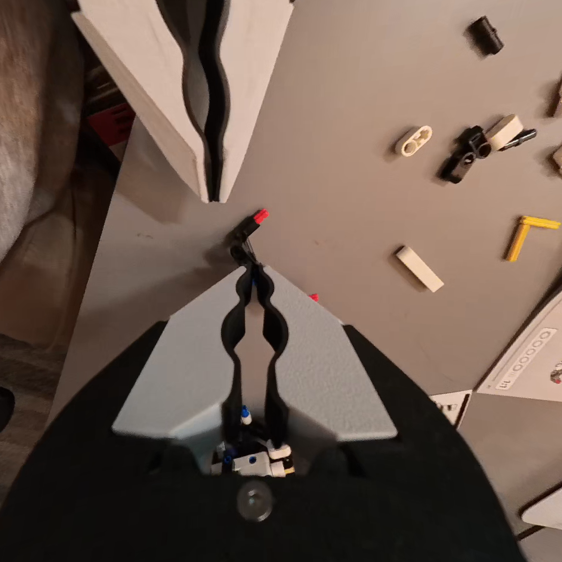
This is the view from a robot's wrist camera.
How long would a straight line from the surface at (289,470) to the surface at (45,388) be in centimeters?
129.0 cm
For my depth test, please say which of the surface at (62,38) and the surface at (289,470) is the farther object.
The surface at (289,470)
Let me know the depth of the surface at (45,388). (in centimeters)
107.4 cm
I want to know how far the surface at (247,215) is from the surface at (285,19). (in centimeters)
8.7 cm
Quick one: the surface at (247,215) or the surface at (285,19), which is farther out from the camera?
The surface at (247,215)
